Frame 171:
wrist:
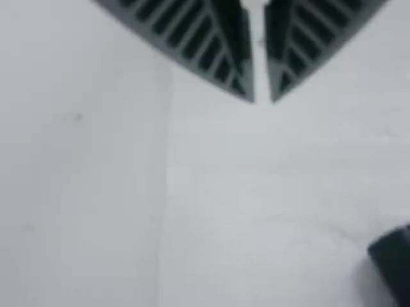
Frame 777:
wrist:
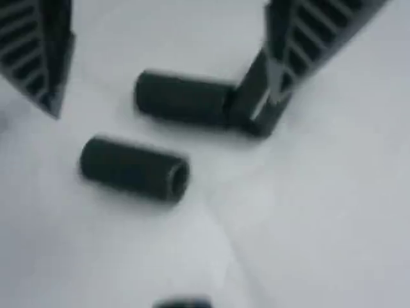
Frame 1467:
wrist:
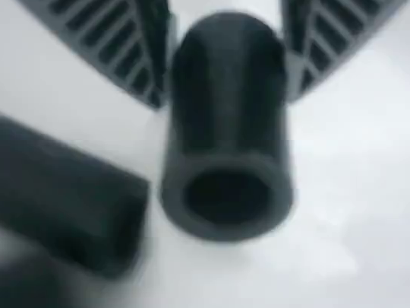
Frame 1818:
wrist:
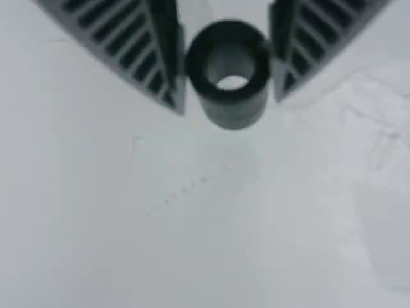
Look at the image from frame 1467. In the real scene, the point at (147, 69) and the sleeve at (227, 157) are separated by 4 cm, point to point.
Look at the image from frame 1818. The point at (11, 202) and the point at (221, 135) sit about 17 cm from each other.
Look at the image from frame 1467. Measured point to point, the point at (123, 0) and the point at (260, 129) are 5 cm apart.
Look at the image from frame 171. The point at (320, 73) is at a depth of 20 cm.
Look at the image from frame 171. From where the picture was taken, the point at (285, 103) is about 20 cm away.
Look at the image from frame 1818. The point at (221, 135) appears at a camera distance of 20 cm.
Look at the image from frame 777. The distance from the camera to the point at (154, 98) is 18 cm.
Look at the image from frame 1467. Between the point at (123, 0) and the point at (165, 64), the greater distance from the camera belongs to the point at (165, 64).
